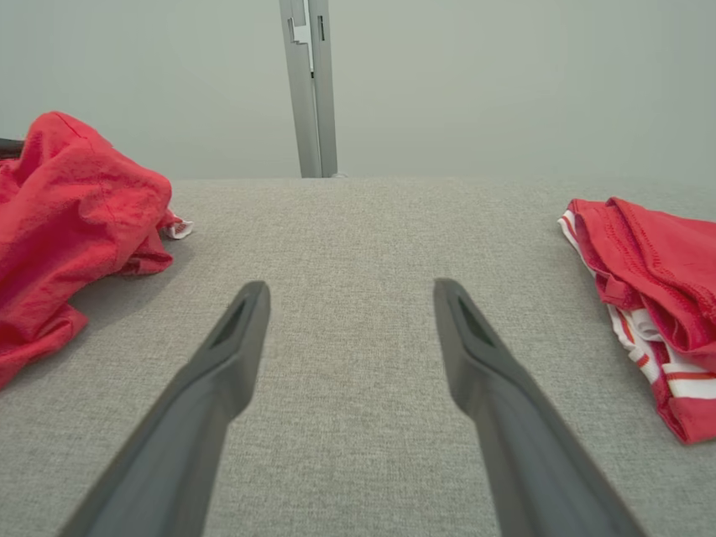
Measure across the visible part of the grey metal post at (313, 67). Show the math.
Physical size ≈ 7.1 cm
Endpoints: (288, 69), (330, 66)
Size in pixels = sqrt((330 - 288)^2 + (69 - 66)^2) = 42 px
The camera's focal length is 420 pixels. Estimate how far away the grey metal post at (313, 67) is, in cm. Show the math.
Depth = focal length * physical size / size in pixels = 420 * 7.1 / 42 = 71.0 cm
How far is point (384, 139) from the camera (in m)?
0.74
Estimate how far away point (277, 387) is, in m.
0.22
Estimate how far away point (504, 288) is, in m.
0.28
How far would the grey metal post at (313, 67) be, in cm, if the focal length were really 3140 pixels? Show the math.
Depth = focal length * physical size / size in pixels = 3140 * 7.1 / 42 = 530.8 cm
